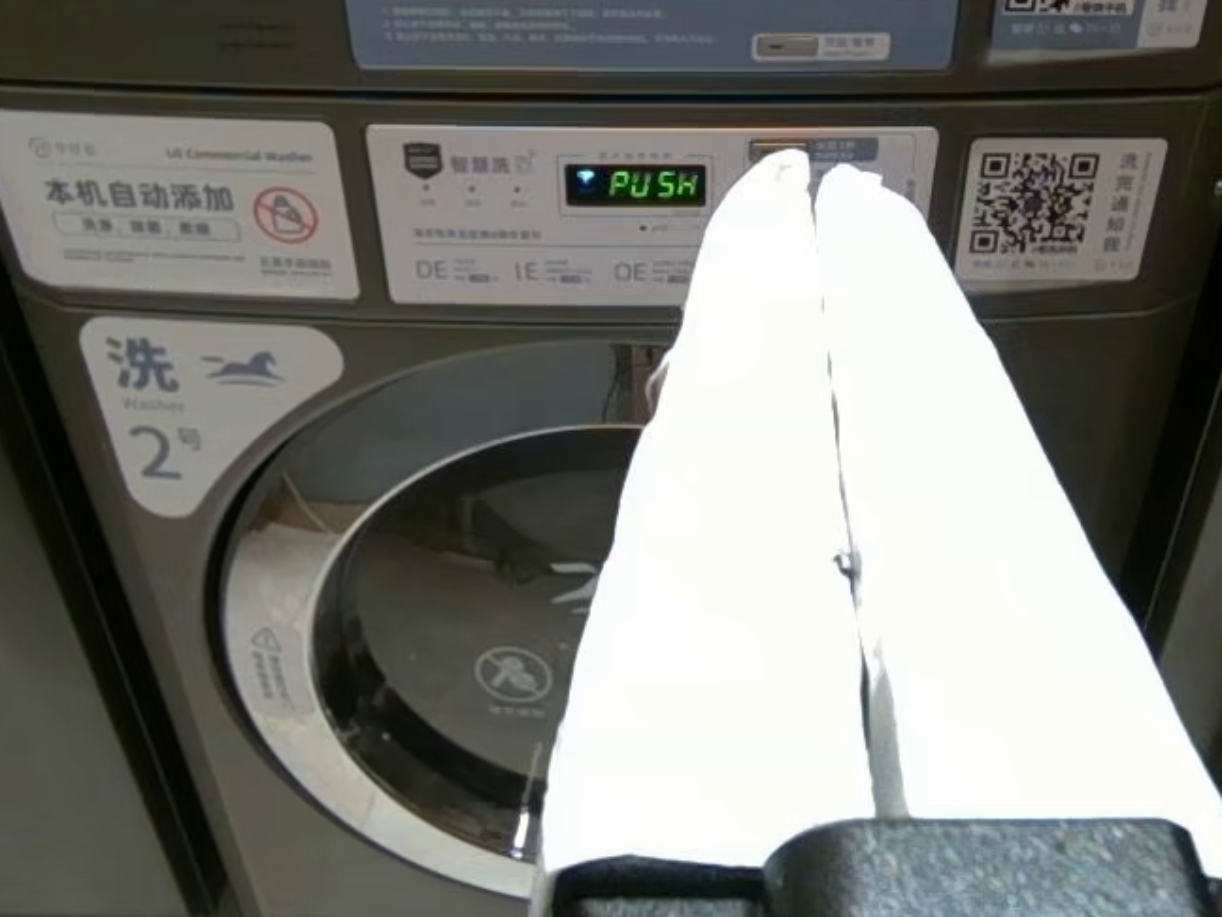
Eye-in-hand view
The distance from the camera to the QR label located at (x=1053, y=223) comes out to 65 cm.
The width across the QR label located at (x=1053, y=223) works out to 10 cm.
